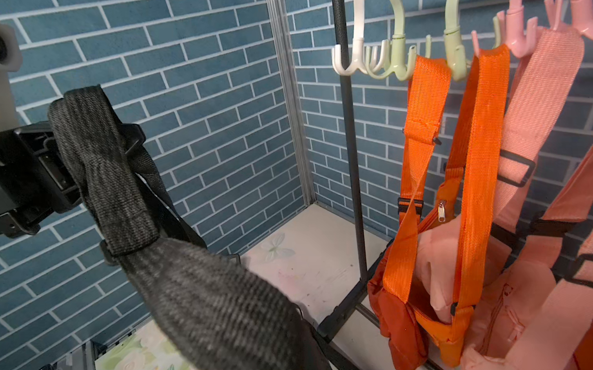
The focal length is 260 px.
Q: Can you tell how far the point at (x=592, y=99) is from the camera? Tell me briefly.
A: 0.362 m from the camera.
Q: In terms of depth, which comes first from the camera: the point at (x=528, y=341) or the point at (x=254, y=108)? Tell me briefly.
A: The point at (x=528, y=341), it seems.
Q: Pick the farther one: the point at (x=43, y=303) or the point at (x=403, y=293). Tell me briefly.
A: The point at (x=43, y=303) is the farther one.
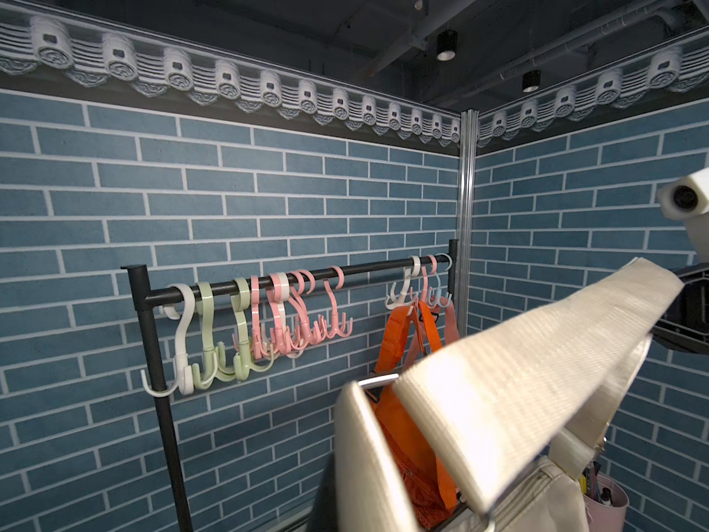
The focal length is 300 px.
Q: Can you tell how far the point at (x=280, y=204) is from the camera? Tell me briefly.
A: 0.635 m from the camera.
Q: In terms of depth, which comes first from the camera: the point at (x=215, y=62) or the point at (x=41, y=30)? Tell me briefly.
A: The point at (x=41, y=30), it seems.
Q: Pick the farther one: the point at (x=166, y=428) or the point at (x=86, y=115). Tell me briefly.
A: The point at (x=86, y=115) is the farther one.
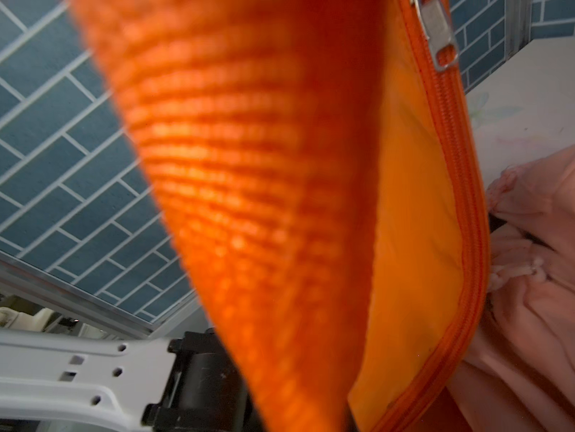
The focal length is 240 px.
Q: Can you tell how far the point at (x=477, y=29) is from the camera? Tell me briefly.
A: 0.471 m from the camera.
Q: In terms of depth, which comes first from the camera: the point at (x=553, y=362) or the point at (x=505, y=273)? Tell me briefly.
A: The point at (x=553, y=362), it seems.
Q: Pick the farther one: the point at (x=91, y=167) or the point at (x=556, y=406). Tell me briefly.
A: The point at (x=91, y=167) is the farther one.
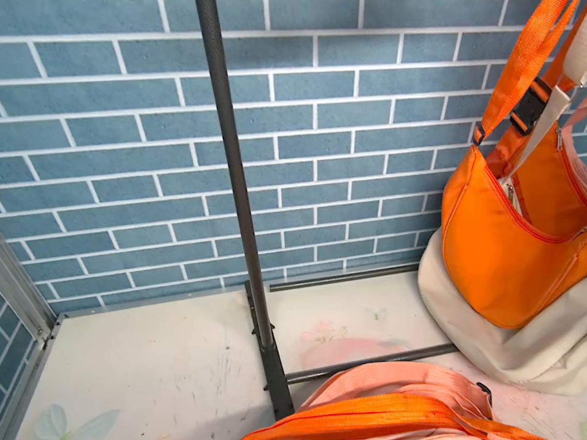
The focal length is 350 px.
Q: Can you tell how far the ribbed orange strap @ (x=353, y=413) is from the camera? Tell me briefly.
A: 0.335 m from the camera.
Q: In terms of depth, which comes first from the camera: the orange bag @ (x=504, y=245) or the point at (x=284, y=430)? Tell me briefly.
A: The point at (x=284, y=430), it seems.
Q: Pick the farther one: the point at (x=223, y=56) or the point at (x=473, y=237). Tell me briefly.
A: The point at (x=473, y=237) is the farther one.
